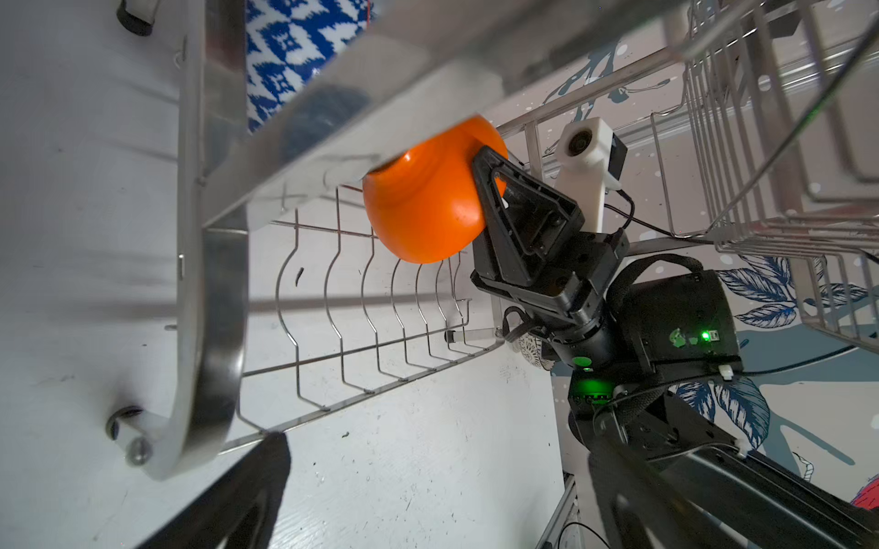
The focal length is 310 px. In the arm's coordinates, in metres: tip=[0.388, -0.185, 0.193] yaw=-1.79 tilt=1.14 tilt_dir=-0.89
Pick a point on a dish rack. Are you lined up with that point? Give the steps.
Dish rack: pixel (312, 149)
Going straight down, the gripper lands at: (206, 412)
Offset right in the picture ≈ -0.060 m (measured in the arm's xy plane; from this camera angle, the point appears right of the landing spot)
Offset up in the picture ≈ 0.056 m
Picture right, in the arm's axes = (cos(yaw), sin(yaw)) = (cos(-1.79), sin(-1.79)) = (-0.217, -0.976)
Picture up, in the arm's axes = (-sin(yaw), cos(yaw)) = (0.976, -0.217)
Move = offset right × picture right + offset up × picture up = -0.060 × (-0.217, -0.976) + 0.056 × (0.976, -0.217) = (0.068, 0.046) m
Goal = tip + move = (0.388, -0.185) + (0.068, 0.046) = (0.456, -0.139) m
Distance to move = √(0.068² + 0.046²) = 0.082 m
Lined up (within 0.02 m)? 0.082 ≥ 0.02, so no
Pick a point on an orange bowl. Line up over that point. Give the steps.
Orange bowl: pixel (419, 193)
Going straight down, the gripper lands at: (206, 412)
Offset right in the picture ≈ 0.037 m
Offset up in the picture ≈ 0.115 m
Picture right, in the arm's axes = (cos(yaw), sin(yaw)) = (cos(-1.79), sin(-1.79)) = (-0.217, -0.976)
Picture up, in the arm's axes = (-sin(yaw), cos(yaw)) = (0.976, -0.217)
Move = offset right × picture right + offset up × picture up = 0.037 × (-0.217, -0.976) + 0.115 × (0.976, -0.217) = (0.104, -0.061) m
Goal = tip + move = (0.388, -0.185) + (0.104, -0.061) = (0.492, -0.246) m
Distance to move = √(0.104² + (-0.061)²) = 0.121 m
Lined up to begin with (within 0.02 m)? 0.121 ≥ 0.02, so no
